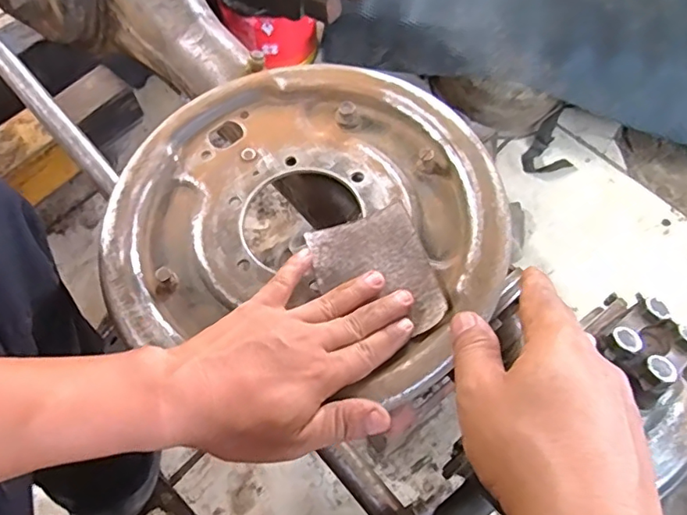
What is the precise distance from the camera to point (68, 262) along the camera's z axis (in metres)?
0.78

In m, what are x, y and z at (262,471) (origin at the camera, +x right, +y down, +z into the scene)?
(-0.102, 0.271, 0.685)

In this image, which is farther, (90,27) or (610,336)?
(90,27)

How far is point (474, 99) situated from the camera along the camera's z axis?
2.741 ft

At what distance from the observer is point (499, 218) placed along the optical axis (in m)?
0.39

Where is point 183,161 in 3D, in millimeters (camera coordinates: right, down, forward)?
(-132, -80, 448)

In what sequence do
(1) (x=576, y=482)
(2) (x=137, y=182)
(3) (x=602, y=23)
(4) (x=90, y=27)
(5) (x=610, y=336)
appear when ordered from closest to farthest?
1. (1) (x=576, y=482)
2. (5) (x=610, y=336)
3. (2) (x=137, y=182)
4. (4) (x=90, y=27)
5. (3) (x=602, y=23)

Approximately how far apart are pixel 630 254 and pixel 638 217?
6.3 cm

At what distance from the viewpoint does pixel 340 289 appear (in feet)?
1.22

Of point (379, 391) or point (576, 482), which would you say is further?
point (379, 391)

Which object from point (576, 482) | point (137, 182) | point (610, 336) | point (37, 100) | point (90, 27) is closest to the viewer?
point (576, 482)

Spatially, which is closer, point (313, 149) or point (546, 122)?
point (313, 149)

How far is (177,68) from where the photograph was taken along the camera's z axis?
52.6cm

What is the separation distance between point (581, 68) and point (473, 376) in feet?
2.23

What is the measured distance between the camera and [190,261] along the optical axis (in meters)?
0.41

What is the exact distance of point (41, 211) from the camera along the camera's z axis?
802 mm

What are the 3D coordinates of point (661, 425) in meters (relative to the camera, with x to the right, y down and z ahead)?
(0.205, 0.109, 0.350)

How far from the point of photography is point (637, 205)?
2.703 ft

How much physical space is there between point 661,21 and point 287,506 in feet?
2.87

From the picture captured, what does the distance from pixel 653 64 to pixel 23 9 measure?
2.670ft

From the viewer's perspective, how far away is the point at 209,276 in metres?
0.40

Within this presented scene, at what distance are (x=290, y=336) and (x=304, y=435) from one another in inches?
2.27

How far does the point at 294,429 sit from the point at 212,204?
0.659ft
